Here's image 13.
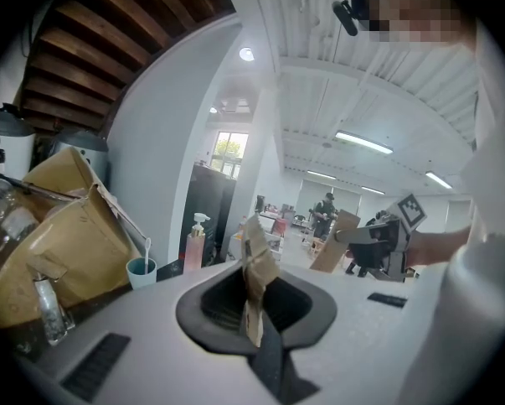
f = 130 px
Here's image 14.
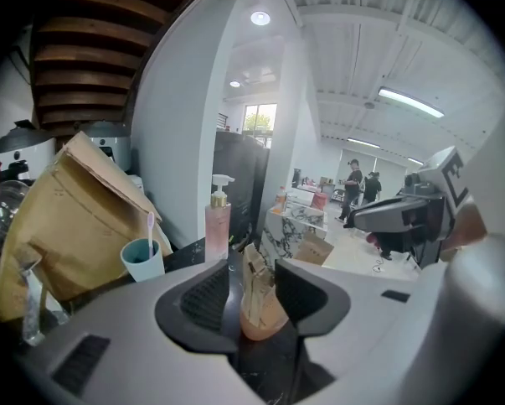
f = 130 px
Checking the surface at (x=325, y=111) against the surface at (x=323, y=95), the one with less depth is the surface at (x=323, y=95).
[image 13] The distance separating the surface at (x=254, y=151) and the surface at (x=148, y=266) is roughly 143.2 centimeters.
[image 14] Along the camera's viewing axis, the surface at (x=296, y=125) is 106.9 centimeters out.
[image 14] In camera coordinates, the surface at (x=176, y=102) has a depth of 59.0 centimeters.
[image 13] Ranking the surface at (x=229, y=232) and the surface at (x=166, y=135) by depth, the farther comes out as the surface at (x=229, y=232).
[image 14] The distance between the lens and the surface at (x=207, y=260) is 33.1 centimeters.
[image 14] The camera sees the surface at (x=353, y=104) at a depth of 179.8 centimeters.
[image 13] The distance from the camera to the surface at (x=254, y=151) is 142.6 centimeters.
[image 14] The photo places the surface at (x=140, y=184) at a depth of 66.7 centimeters.
